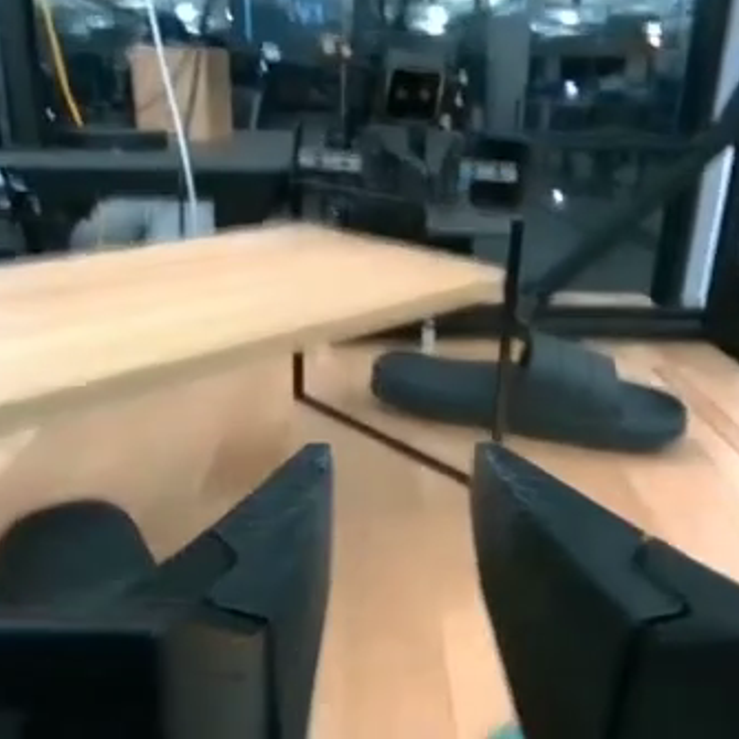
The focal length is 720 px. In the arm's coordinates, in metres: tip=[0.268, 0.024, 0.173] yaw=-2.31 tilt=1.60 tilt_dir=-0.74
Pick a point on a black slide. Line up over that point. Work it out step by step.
Black slide: pixel (576, 407)
Going straight down, the gripper lands: below the image
Offset right in the image: about 0.165 m
Offset up in the image: about 0.385 m
Image right, in the arm's axes = (cos(yaw), sin(yaw)) = (cos(-2.31), sin(-2.31)) = (-0.674, -0.739)
Image up, in the arm's axes = (-sin(yaw), cos(yaw)) = (0.739, -0.674)
Move = offset right * image right + offset up * image up = 0.165 * (-0.674, -0.739) + 0.385 * (0.739, -0.674) = (0.173, -0.381) m
New position = tip + move = (0.268, 0.024) + (0.173, -0.381) = (0.441, -0.357) m
Distance to move = sqrt(0.173^2 + (-0.381)^2) = 0.418 m
Lined up to begin with (within 0.02 m)? 0.418 >= 0.02, so no
